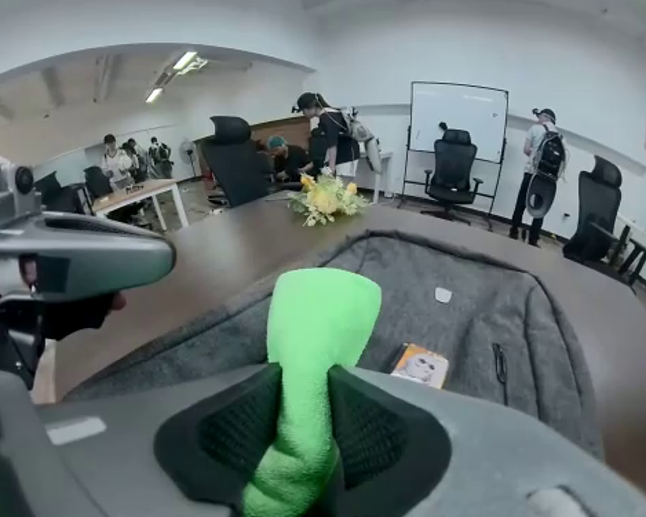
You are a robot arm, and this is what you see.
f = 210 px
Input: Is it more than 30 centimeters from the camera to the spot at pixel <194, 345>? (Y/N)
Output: N
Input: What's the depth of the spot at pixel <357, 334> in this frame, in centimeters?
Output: About 11.0 centimeters
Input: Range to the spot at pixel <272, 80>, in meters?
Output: About 3.305 meters
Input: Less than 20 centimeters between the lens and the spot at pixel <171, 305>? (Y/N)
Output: N
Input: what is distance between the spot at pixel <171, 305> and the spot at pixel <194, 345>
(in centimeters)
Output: About 19.6 centimeters
